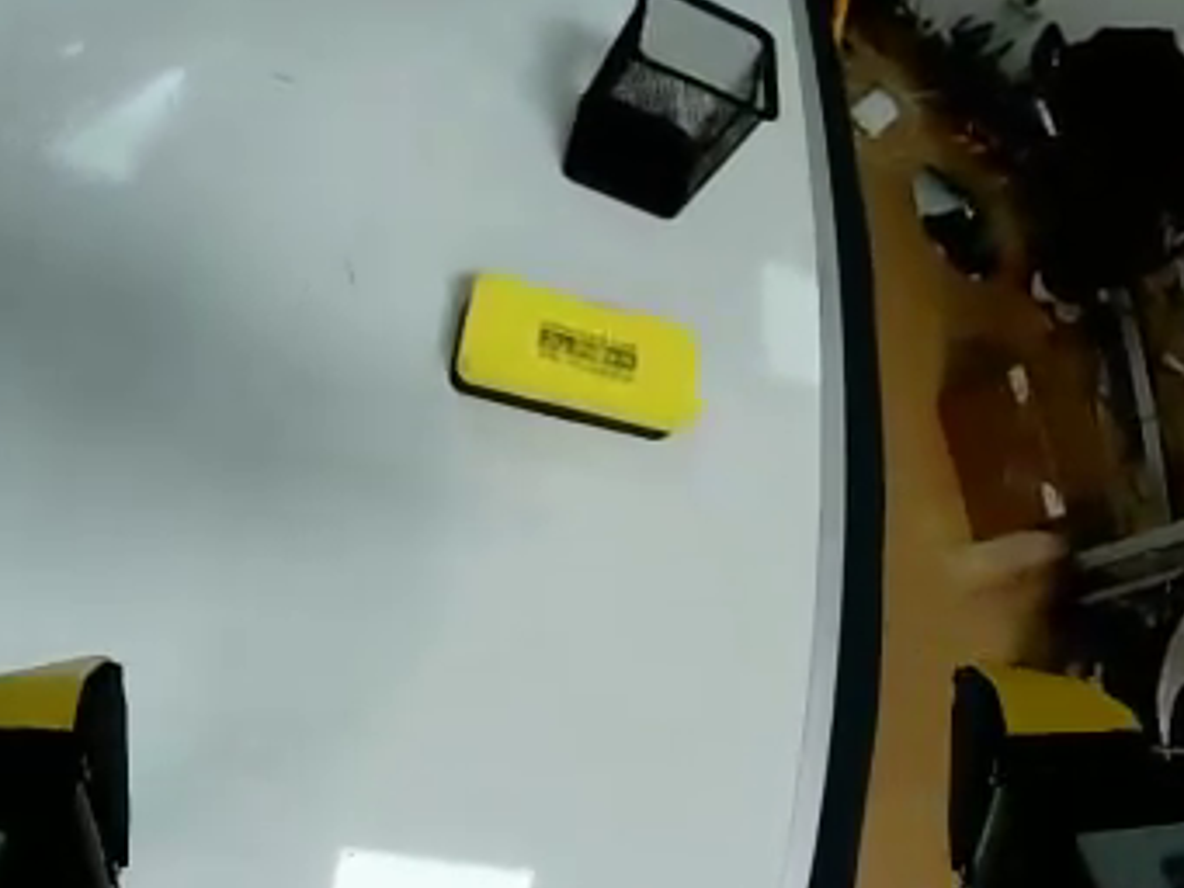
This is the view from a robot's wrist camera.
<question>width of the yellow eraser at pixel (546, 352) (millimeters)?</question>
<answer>52 mm</answer>
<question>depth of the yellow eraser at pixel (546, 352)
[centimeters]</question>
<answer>The depth is 32 cm.</answer>
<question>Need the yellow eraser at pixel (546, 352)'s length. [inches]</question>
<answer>Around 4 in long.</answer>
